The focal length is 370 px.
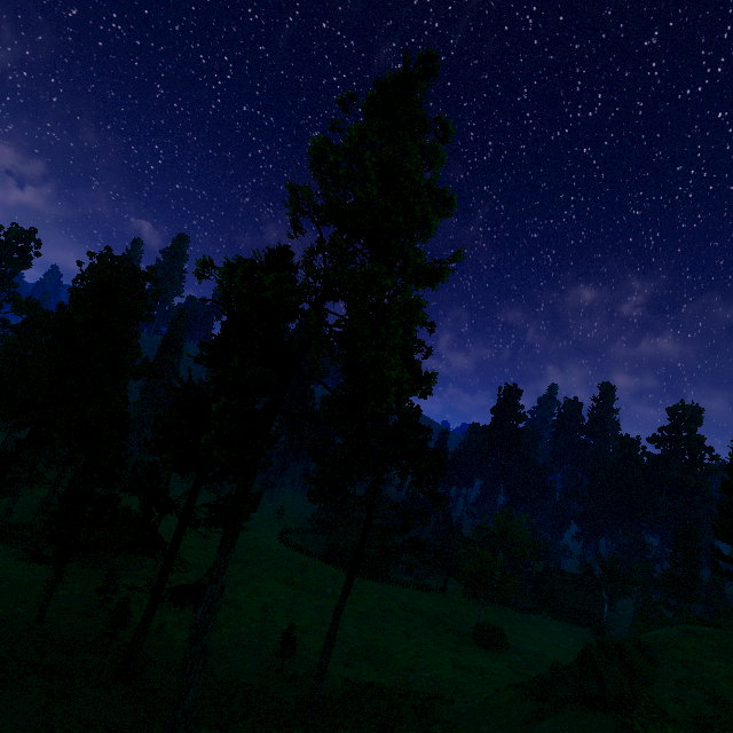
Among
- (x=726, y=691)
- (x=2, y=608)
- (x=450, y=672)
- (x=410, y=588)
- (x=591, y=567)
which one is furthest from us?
(x=591, y=567)

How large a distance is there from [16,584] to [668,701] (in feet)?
164

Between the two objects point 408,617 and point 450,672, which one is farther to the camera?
point 408,617

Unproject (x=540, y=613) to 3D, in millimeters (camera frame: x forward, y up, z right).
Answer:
(67938, -45752, 32164)

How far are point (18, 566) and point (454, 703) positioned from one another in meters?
42.2

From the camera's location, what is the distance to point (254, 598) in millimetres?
42938

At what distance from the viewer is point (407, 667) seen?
34594 millimetres

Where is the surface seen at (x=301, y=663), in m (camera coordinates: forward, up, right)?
(31.95, -25.91, -5.64)

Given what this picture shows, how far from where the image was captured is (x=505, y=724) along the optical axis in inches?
990

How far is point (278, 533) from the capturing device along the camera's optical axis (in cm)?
7206

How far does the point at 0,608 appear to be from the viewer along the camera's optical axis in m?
28.1

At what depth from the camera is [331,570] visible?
184 feet

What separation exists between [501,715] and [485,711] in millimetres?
1192

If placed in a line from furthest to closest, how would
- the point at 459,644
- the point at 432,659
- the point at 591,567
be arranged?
the point at 591,567
the point at 459,644
the point at 432,659

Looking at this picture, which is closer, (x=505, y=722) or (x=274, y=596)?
(x=505, y=722)

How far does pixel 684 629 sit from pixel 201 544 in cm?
5752

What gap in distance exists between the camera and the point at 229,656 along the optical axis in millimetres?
30500

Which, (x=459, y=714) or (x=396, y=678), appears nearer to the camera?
(x=459, y=714)

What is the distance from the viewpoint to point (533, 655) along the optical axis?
41438 mm

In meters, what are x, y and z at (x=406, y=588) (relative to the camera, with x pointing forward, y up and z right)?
(60.78, -36.75, 6.55)

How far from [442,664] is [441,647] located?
224 inches

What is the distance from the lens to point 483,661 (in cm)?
3803

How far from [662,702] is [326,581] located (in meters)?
39.7
